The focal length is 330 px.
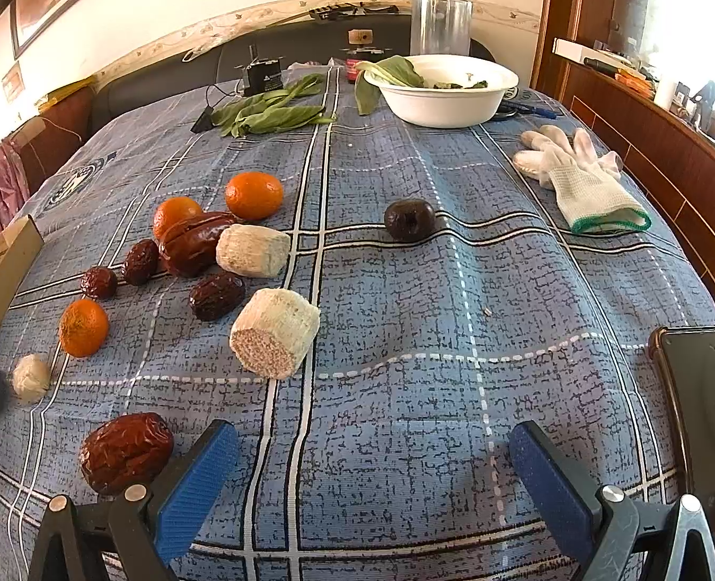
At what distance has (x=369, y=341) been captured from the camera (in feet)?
0.431

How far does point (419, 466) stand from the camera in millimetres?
97

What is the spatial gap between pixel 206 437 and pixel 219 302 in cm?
6.6

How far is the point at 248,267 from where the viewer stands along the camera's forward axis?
0.145 metres

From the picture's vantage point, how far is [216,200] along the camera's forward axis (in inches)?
8.33

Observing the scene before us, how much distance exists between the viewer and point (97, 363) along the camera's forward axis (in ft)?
0.424

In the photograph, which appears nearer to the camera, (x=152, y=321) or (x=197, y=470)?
(x=197, y=470)

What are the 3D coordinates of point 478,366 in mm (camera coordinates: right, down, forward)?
(48, 30, 121)

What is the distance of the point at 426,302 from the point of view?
0.465 ft

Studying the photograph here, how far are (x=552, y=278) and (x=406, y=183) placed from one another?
4.33 inches

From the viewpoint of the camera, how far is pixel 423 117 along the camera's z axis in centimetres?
26.4

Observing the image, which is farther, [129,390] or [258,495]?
[129,390]

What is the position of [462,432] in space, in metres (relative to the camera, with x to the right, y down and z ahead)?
(0.038, 0.050, 0.104)

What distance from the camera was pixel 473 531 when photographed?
8.0 cm

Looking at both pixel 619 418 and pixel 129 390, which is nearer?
pixel 619 418

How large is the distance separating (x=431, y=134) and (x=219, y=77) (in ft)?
4.017

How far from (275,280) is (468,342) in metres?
0.095

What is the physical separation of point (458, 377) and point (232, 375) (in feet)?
0.300

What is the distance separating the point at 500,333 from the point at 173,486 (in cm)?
13.4

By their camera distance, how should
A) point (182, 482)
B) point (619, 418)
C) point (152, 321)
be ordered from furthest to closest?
point (152, 321) → point (619, 418) → point (182, 482)

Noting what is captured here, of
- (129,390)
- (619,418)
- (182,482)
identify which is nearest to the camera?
(182,482)

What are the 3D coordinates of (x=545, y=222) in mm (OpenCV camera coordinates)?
(120, -47, 183)

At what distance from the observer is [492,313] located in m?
0.140
